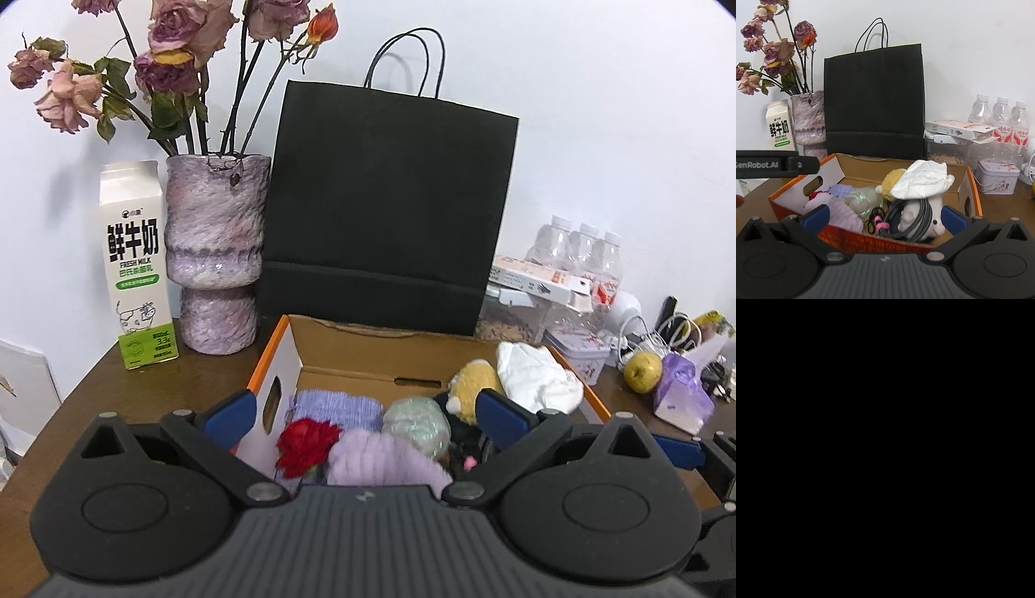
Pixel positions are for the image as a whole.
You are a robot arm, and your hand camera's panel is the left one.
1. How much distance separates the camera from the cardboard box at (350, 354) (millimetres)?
387 millimetres
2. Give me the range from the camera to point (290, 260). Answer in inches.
14.2 inches
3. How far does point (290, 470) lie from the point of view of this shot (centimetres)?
23.8 centimetres
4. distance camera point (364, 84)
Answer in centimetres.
36.0 centimetres
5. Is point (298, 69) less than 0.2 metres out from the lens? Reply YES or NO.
NO
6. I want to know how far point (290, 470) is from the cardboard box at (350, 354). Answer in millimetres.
170 millimetres
